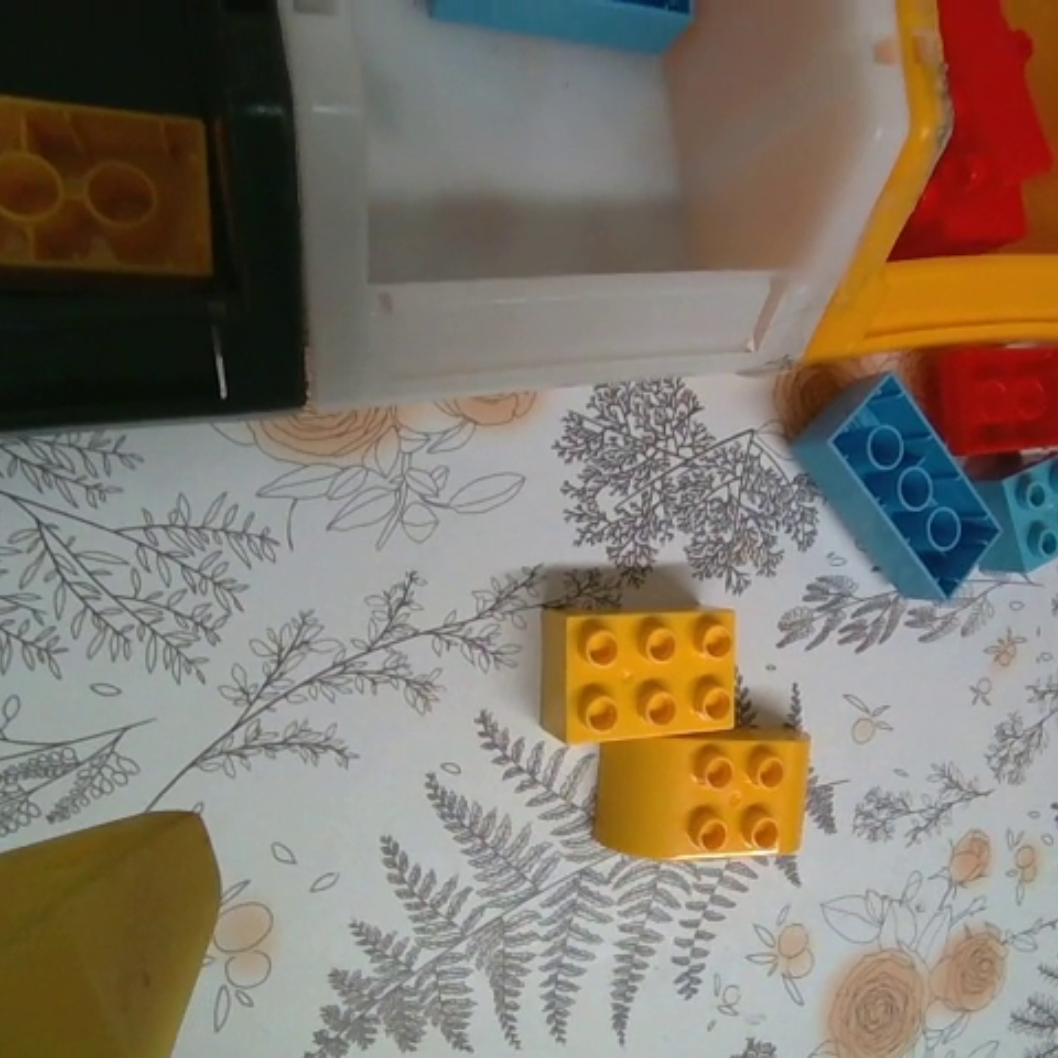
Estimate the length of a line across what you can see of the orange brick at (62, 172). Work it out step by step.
Actual size: about 3.2 cm
Opposite edges: (57, 269), (66, 104)
Size in the image = sqrt((66 - 57)^2 + (269 - 104)^2) = 165 px
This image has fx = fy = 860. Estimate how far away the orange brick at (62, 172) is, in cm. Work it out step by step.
Distance = focal length * actual size / size in the image = 860 * 3.2 / 165 = 16.7 cm
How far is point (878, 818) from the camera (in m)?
0.27
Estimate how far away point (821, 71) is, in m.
0.18
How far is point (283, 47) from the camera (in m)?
0.13
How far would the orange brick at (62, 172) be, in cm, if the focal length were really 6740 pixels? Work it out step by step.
Distance = focal length * actual size / size in the image = 6740 * 3.2 / 165 = 130.7 cm
